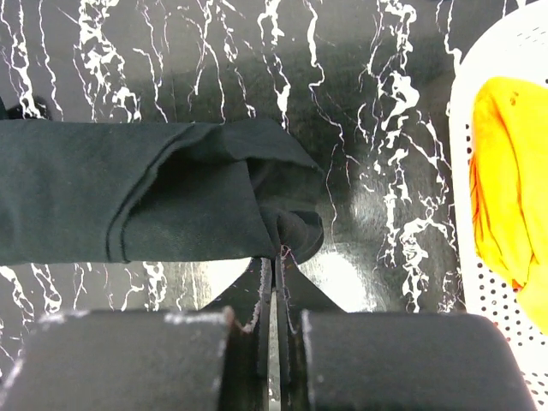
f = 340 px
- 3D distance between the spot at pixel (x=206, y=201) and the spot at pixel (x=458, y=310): 32 centimeters
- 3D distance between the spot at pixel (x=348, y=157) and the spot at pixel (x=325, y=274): 13 centimeters
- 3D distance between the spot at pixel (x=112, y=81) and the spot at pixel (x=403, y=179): 35 centimeters
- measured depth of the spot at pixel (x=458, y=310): 36 centimeters
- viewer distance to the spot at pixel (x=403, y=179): 35 centimeters
